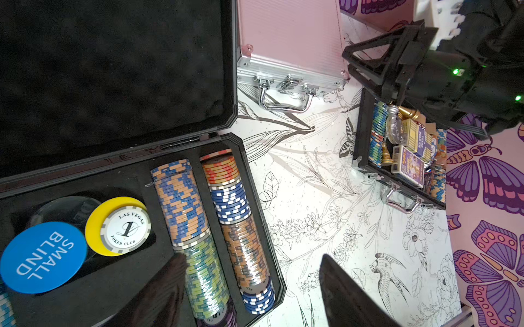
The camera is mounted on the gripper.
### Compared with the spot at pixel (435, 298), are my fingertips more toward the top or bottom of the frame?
top

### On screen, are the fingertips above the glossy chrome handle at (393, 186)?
no

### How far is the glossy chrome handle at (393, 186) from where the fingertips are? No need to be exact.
424 mm

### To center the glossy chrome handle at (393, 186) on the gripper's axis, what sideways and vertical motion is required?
right: 301 mm and down: 138 mm

